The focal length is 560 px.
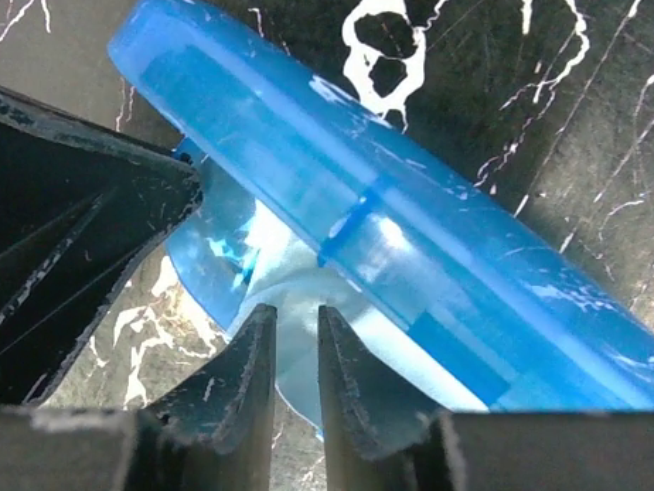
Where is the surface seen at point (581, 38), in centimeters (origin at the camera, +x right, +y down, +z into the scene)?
(6.3, -5.1, 14.0)

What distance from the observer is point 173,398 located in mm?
84

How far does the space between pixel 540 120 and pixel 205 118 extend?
0.285ft

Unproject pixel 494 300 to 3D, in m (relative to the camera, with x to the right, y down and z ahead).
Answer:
(0.031, 0.010, 0.103)

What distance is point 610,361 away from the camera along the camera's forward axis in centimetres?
10.1

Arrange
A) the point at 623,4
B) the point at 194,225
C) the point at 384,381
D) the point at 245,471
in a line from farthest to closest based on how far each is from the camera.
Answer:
1. the point at 194,225
2. the point at 623,4
3. the point at 384,381
4. the point at 245,471

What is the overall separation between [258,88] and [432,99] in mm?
60

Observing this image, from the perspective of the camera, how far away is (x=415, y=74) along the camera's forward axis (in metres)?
0.15

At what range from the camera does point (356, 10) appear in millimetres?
150

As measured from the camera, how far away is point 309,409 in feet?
0.55

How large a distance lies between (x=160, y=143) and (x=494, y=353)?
0.12 metres

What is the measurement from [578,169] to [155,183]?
108mm

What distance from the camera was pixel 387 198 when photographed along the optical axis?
105 millimetres

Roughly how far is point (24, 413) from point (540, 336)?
0.293 feet

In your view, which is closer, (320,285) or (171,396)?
(171,396)

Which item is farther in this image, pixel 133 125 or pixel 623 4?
pixel 133 125

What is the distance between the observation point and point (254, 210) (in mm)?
164

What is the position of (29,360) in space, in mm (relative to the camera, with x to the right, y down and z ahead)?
(-62, 24, 112)

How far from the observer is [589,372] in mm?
100

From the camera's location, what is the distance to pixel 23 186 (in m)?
0.10

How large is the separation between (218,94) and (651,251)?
116 mm

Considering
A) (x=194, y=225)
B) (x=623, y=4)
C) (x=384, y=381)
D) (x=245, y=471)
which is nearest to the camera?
(x=245, y=471)

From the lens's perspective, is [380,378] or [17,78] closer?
[380,378]
